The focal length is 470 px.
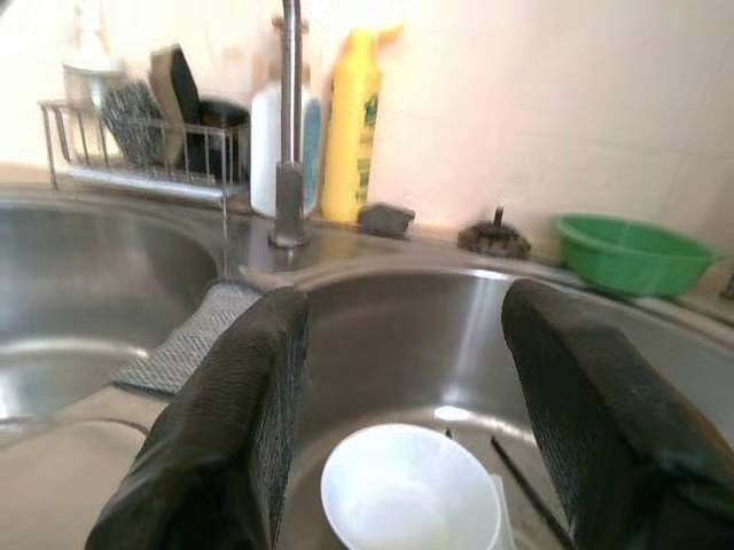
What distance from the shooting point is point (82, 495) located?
17.1cm

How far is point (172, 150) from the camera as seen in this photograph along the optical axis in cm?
46.6

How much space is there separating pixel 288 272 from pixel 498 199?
0.25 metres

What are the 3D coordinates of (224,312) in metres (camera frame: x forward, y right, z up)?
(0.303, -0.092, -0.027)

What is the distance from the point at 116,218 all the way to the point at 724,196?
62.1 cm

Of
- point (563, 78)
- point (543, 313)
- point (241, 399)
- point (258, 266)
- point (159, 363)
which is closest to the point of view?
point (241, 399)

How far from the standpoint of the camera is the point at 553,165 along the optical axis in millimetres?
484

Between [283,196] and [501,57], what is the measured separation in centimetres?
25.7

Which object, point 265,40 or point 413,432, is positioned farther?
point 265,40

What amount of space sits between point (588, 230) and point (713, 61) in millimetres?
190

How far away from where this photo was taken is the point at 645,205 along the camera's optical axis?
1.597 ft

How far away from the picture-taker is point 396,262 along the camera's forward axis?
1.403 feet

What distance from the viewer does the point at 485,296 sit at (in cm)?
42.3

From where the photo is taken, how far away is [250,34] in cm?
47.5

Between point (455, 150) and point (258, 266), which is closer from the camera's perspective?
point (258, 266)

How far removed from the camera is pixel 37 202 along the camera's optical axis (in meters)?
0.46

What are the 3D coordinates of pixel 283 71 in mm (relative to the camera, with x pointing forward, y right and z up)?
(375, -66, 163)

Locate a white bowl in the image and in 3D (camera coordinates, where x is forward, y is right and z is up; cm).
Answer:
[401, 487], at (35.1, 2.8, -16.5)
